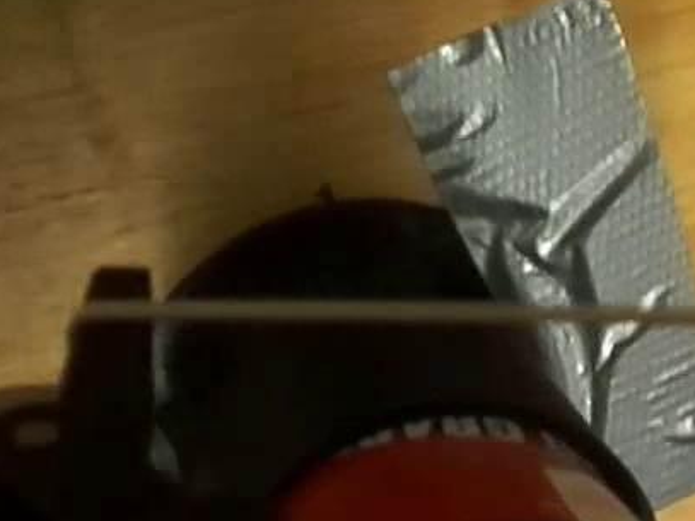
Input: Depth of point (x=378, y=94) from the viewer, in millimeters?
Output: I'd estimate 262 mm.
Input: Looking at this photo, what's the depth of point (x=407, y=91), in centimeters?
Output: Looks like 26.3 cm.
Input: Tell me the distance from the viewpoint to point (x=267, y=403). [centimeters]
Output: About 23.0 cm from the camera.
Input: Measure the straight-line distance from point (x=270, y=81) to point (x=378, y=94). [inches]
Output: About 0.9 in.
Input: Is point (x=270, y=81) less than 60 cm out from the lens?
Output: yes
